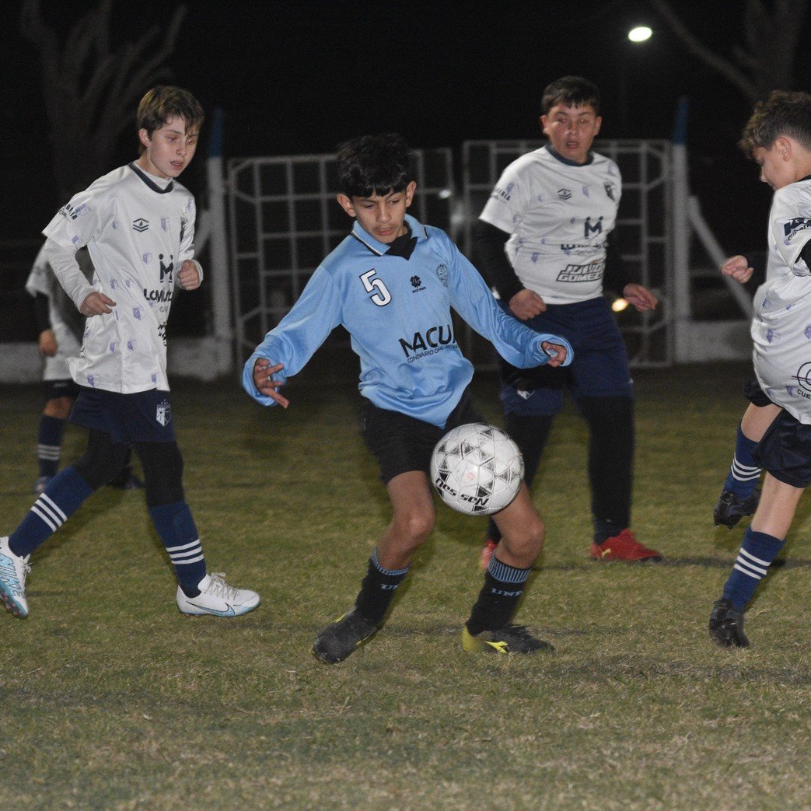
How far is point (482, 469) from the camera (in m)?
8.422
